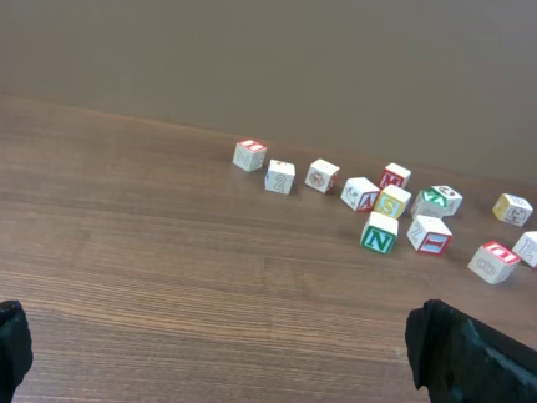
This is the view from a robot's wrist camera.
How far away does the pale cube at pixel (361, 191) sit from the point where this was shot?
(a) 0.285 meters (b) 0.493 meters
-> (b) 0.493 meters
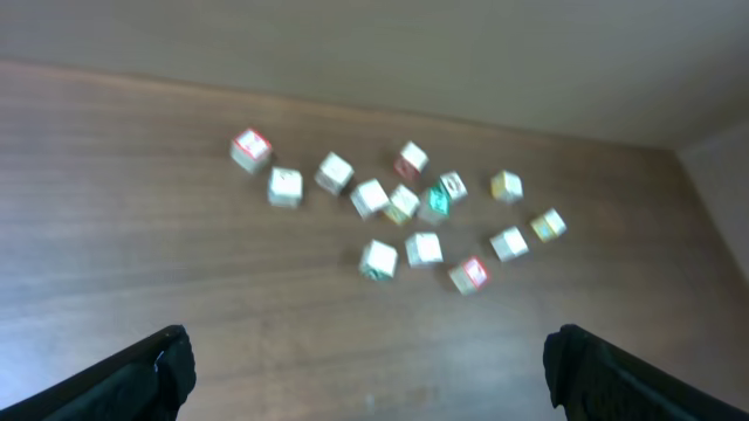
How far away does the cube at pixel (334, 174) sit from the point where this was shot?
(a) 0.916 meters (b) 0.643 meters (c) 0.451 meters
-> (c) 0.451 meters
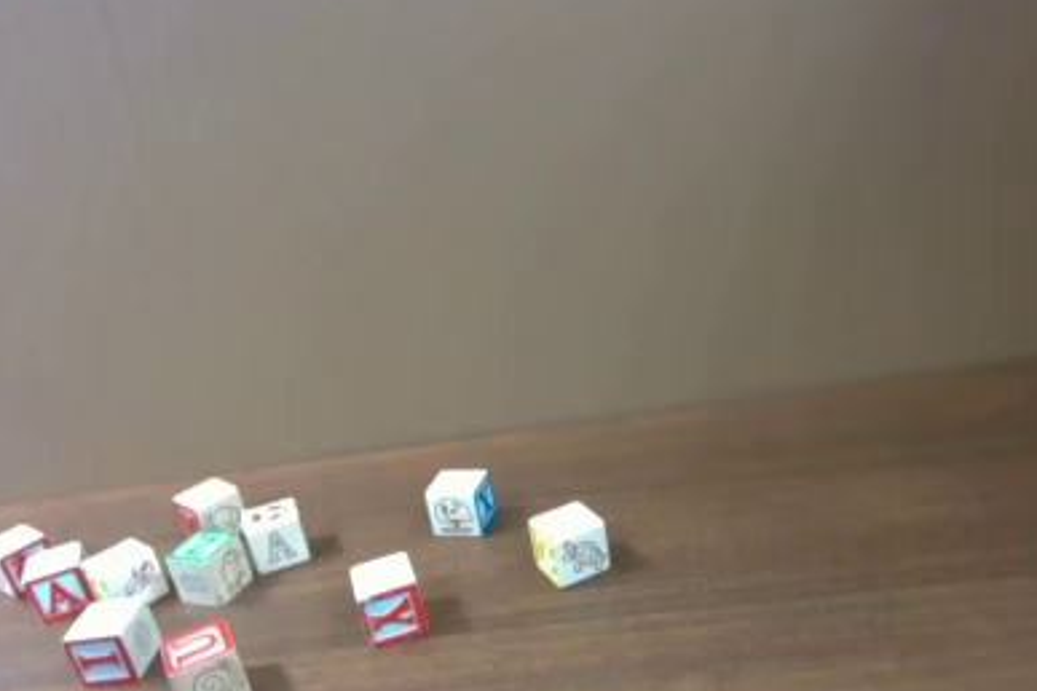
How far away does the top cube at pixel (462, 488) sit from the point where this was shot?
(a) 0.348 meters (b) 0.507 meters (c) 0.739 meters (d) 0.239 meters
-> (b) 0.507 meters
